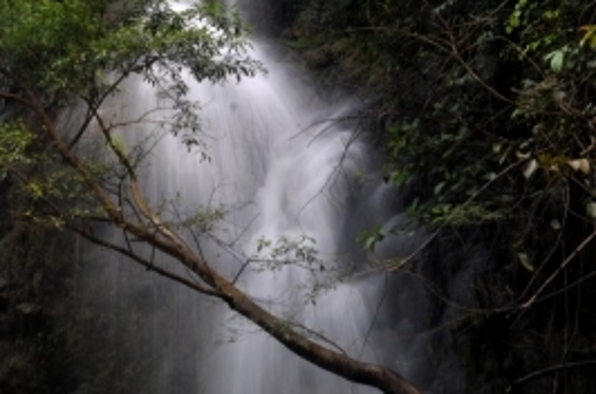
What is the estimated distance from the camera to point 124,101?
1091cm

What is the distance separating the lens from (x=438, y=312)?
8.32m

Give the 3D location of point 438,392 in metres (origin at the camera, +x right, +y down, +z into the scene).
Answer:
(1.12, 1.57, 7.82)

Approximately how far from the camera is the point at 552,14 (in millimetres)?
5640

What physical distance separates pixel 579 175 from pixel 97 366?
5.72 metres

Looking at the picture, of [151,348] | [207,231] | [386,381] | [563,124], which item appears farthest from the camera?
[151,348]

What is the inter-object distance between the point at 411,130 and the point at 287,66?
5876 millimetres

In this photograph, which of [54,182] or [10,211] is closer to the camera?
[54,182]

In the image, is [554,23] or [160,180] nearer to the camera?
[554,23]

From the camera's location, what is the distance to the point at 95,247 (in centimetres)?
965

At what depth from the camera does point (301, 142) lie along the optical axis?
1099cm

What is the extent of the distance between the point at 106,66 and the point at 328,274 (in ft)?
8.74

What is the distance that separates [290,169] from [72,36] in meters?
3.50

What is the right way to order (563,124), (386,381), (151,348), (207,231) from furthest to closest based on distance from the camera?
(151,348) > (207,231) > (386,381) > (563,124)

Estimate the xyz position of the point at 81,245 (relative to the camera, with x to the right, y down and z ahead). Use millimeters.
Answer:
(-2202, 488, 9654)

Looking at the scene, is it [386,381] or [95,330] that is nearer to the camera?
[386,381]

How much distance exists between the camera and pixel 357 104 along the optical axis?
10880mm

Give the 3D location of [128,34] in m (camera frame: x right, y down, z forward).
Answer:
(-1.38, -1.32, 7.66)

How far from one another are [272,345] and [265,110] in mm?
3612

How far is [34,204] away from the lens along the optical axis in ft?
29.8

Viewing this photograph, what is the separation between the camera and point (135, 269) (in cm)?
957

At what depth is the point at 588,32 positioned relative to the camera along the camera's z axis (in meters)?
4.59

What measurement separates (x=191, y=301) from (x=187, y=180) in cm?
159
